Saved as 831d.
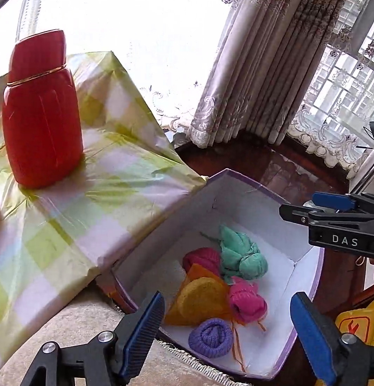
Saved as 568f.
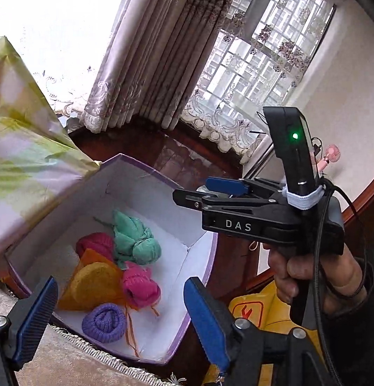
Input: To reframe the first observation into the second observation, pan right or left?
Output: right
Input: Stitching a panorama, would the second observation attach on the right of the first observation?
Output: yes
